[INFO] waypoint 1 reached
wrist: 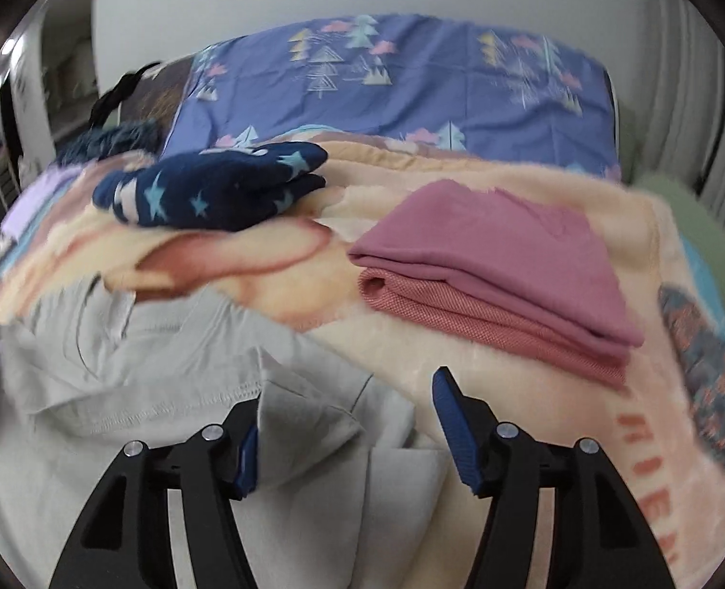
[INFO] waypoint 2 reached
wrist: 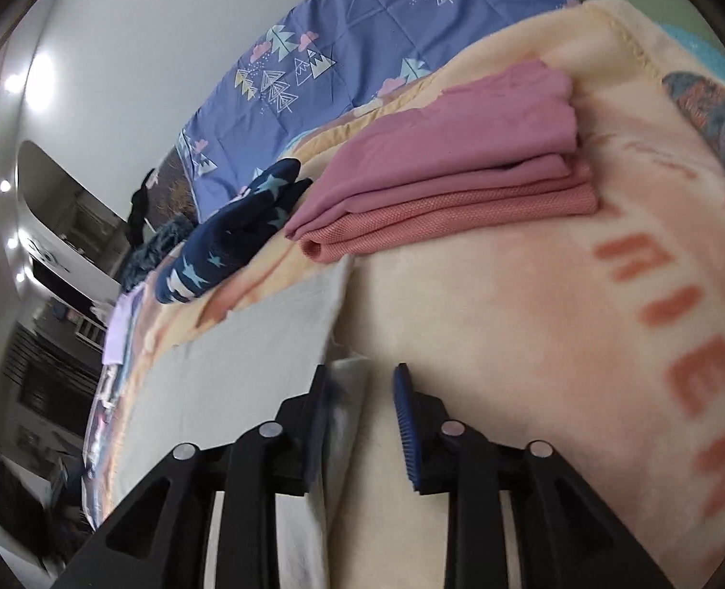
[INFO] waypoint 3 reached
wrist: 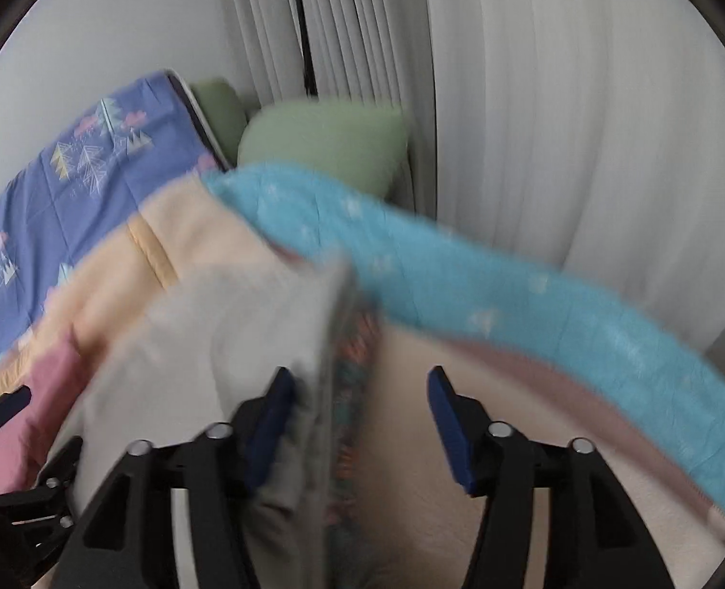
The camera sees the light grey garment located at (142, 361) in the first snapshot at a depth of 15.9 cm.
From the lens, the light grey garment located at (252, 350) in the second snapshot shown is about 19.1 cm away.
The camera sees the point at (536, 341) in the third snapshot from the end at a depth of 14.9 cm.
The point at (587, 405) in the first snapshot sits 12.3 cm from the camera.
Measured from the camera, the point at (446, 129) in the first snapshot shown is 69.7 cm away.
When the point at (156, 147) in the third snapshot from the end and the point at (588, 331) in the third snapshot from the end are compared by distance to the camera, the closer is the point at (588, 331) in the third snapshot from the end.
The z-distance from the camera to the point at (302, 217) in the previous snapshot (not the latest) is 19.6 cm.
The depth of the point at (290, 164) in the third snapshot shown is 47.9 cm.
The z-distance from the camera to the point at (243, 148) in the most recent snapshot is 66.8 cm.
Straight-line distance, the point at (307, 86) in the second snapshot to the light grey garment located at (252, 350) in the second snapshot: 83.7 cm.
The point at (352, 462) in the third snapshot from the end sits 10.9 cm from the camera.
